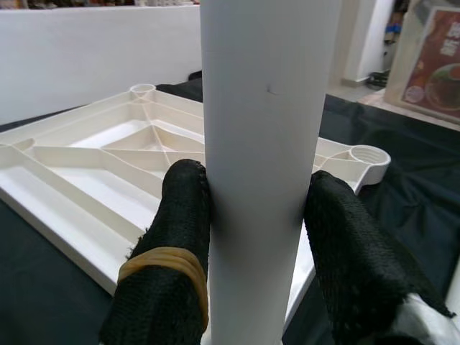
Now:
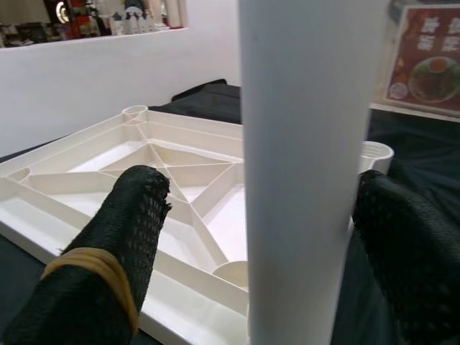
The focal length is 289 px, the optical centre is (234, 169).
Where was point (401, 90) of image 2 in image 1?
[417, 94]
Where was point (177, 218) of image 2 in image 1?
hidden
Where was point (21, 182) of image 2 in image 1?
[25, 152]
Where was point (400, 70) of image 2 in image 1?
[419, 72]
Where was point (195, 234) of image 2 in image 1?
hidden
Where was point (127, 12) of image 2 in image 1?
out of view
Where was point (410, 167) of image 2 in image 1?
[409, 176]
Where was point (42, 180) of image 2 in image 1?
[45, 152]
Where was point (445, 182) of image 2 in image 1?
[441, 197]
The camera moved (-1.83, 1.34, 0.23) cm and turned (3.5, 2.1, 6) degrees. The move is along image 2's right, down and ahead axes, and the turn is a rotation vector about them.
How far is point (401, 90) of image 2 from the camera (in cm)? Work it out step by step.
In image 1: (417, 94)
Lens distortion: small
Corrected for the turn = (417, 94) rotated by (-3.5, -2.1, -6) degrees = (392, 97)
Disparity in x = 392 - 401 = -9 px, too small to triangulate
Estimated depth ≈ 58.9 cm
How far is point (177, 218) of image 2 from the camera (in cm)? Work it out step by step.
In image 1: hidden, so can't triangulate
Estimated depth ≈ 31.7 cm
